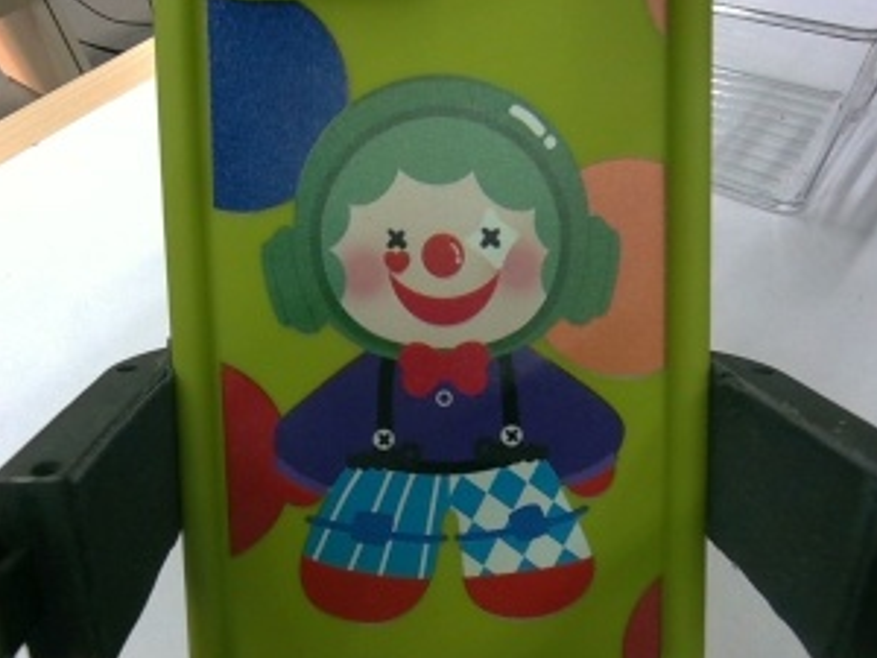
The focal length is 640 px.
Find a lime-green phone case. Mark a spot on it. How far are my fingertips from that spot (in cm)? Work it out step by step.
Where the fingertips would meet: pixel (436, 381), depth ≈ 11.4 cm
Lime-green phone case: pixel (437, 159), depth ≈ 7.6 cm
Forward = object depth - fingertip depth = 7.6 - 11.4 = -3.8 cm
Right of the fingertips ≈ -0.3 cm
Down from the fingertips ≈ -2.9 cm
Total distance = √(forward² + right² + down²) = √((-3.8)² + (-0.3)² + (-2.9)²) = 4.8 cm
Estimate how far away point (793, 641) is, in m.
0.165
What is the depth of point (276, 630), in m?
0.086
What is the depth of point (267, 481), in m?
0.082
